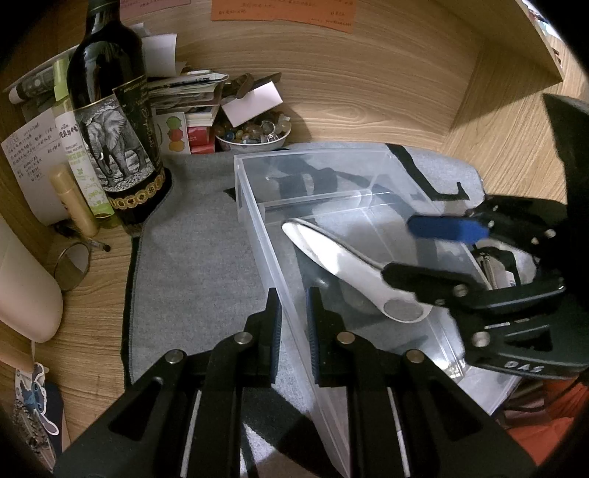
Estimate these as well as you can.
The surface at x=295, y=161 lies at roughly 190 mm from the camera.
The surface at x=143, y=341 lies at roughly 141 mm from the camera.
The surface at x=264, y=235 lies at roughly 130 mm from the camera.
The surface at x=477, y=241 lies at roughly 113 mm from the camera.
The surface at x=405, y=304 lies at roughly 157 mm from the camera.
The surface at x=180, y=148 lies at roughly 224 mm from the camera.
